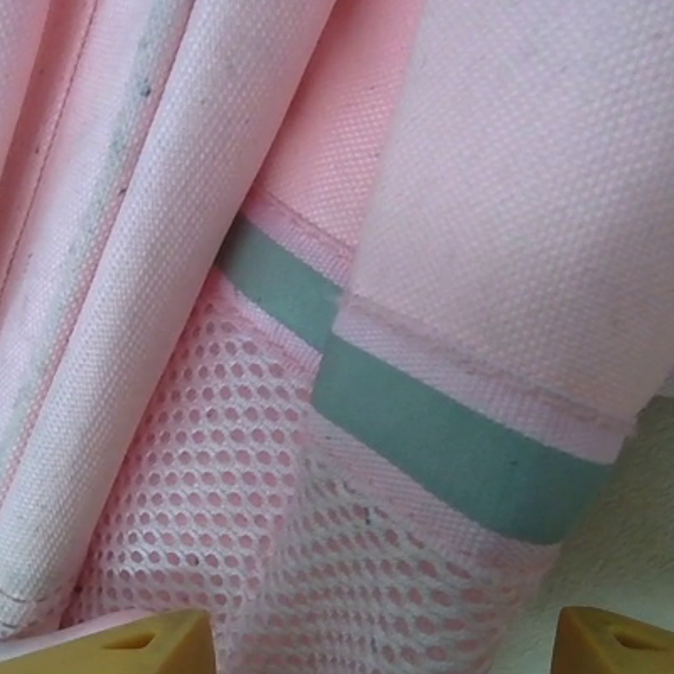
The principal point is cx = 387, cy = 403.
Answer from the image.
Q: What would the coordinates of the green strip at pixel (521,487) be in the camera's reference frame (x right, y down, z forward), in m?
A: (0.014, 0.009, 0.070)
